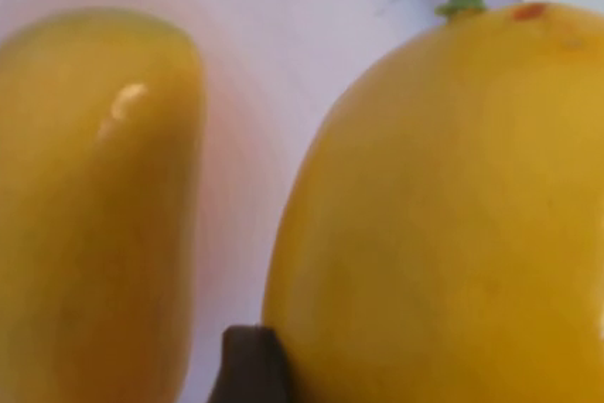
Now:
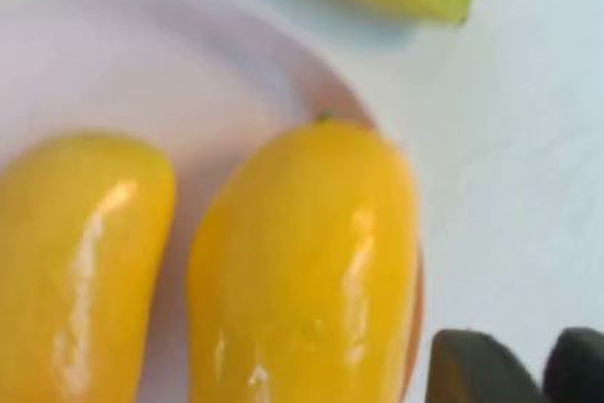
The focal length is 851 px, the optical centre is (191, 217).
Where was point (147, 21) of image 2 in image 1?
out of view
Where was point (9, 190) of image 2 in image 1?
out of view
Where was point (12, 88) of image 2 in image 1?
out of view
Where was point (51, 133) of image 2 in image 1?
[29, 14]
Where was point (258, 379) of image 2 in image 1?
hidden
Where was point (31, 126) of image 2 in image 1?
[2, 6]
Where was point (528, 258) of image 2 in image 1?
out of view
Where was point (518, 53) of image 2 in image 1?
out of view
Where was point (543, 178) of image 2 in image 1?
out of view
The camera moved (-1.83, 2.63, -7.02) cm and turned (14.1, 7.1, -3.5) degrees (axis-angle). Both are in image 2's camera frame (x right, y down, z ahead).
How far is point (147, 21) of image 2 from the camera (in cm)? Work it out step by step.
Same point in image 1: out of view, so can't triangulate
Depth by eye ≈ 26.9 cm
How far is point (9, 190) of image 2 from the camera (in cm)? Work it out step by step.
Same point in image 1: out of view, so can't triangulate
Depth by eye ≈ 24.0 cm
